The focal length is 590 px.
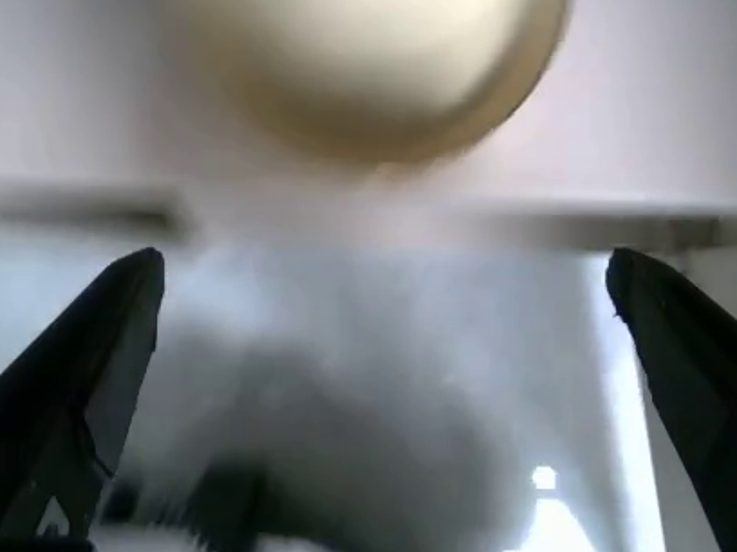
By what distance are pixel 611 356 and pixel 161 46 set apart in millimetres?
523

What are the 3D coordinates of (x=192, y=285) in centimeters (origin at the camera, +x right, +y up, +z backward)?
(-19.5, -1.2, -63.9)

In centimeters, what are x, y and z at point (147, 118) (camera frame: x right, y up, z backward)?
(-8.7, 6.2, -22.7)

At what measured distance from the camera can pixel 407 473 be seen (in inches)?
24.34

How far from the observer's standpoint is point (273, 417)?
0.632 m

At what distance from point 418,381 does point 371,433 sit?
0.075 meters

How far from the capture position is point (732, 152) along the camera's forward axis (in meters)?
0.208

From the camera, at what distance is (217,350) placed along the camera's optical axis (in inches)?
25.08

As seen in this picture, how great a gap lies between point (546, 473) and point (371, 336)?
0.747 ft

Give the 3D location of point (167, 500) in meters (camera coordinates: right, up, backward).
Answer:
(-0.225, -0.251, -0.639)

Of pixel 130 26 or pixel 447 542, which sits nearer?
pixel 130 26

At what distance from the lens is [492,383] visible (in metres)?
0.611

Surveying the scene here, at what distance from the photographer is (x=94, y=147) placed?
0.227m

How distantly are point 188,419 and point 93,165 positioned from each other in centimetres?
46.8

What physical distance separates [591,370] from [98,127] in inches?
20.61

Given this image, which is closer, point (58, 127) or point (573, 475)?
point (58, 127)

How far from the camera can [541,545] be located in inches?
23.78

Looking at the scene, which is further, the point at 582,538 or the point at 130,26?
the point at 582,538

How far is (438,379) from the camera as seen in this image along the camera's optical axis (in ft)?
2.022

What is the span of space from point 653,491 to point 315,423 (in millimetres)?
350

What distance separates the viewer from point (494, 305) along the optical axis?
0.610m
